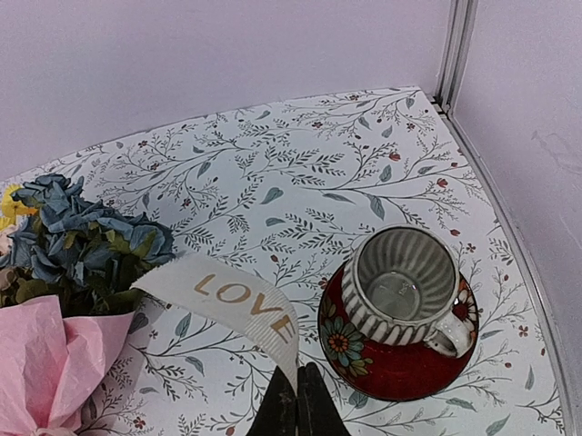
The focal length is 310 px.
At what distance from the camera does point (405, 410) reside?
233 millimetres

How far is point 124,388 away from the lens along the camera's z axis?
267 mm

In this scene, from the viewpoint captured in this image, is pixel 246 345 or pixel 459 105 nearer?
pixel 246 345

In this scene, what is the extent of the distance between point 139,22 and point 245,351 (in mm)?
447

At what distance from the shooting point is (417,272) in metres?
0.280

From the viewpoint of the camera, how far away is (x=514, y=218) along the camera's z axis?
1.227 feet

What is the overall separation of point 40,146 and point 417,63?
73.8 centimetres

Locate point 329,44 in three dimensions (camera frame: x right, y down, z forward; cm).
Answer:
(5.6, -25.9, 41.5)

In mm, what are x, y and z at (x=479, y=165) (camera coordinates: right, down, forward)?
(303, -81, 434)

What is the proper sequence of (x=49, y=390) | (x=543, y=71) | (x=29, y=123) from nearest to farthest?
(x=49, y=390) < (x=543, y=71) < (x=29, y=123)

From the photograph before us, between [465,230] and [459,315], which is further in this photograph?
[465,230]

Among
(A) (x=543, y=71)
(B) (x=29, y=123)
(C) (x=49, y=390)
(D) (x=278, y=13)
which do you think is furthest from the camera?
(B) (x=29, y=123)

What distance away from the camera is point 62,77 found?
14.87 inches

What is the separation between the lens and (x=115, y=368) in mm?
280

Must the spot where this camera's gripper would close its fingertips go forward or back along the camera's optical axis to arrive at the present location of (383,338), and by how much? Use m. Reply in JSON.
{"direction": "forward", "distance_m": 0.132}

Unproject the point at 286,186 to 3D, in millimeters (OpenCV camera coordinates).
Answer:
(-7, -37, 393)

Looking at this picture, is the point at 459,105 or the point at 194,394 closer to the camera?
the point at 194,394

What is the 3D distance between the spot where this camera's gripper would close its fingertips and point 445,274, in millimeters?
188

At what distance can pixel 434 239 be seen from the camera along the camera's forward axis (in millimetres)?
237

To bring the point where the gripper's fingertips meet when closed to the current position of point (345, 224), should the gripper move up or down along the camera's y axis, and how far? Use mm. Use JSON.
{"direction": "up", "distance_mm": 42}

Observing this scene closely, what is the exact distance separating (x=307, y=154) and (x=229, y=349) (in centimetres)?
26.8

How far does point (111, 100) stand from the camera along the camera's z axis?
43.8cm

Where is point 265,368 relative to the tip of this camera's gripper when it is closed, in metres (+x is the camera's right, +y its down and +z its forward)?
(-0.028, 0.094, 0.180)

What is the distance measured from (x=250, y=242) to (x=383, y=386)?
0.692 ft

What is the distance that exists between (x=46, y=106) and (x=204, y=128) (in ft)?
1.018

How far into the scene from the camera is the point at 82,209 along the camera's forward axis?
0.266 meters

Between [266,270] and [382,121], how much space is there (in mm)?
285
